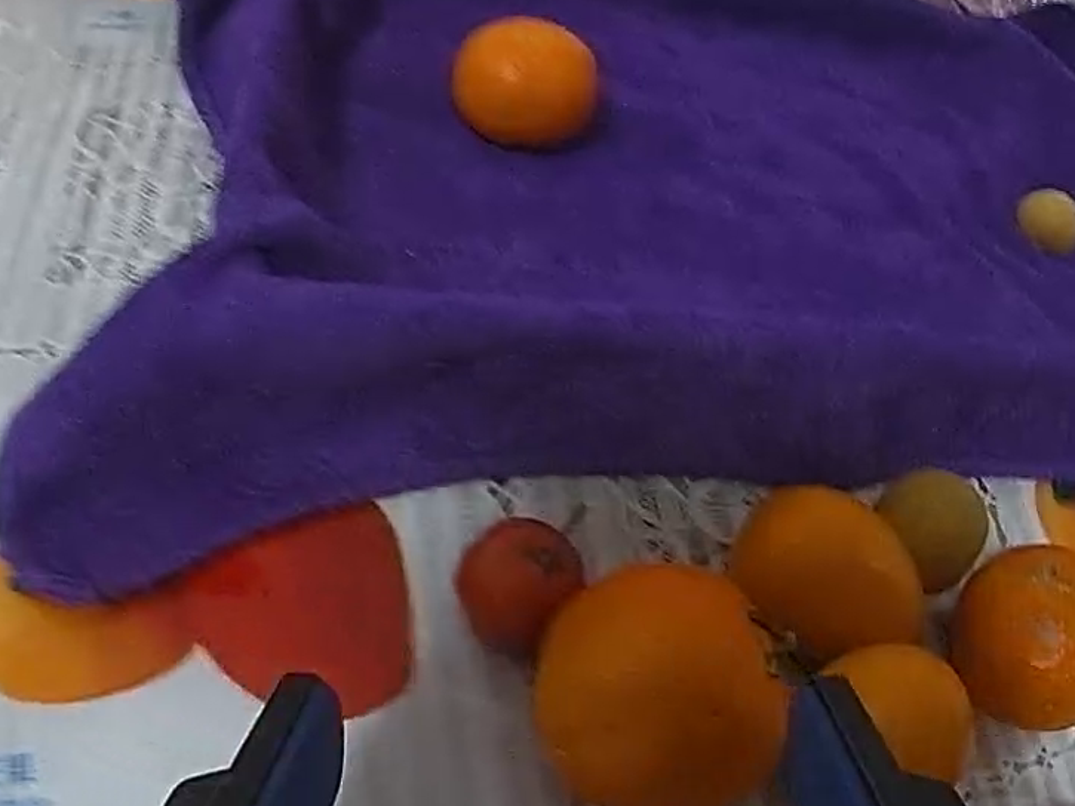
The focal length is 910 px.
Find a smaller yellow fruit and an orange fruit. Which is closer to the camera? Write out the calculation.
Smaller yellow fruit: pixel (937, 511), depth ~ 18.1 cm
Orange fruit: pixel (657, 700), depth ~ 13.0 cm
Compare the depths: 13.0 < 18.1
Closer: orange fruit
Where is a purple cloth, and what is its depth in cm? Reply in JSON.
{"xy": [782, 271], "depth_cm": 24.2}
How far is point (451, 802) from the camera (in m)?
0.144
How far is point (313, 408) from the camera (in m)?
0.156
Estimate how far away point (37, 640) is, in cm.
14.0
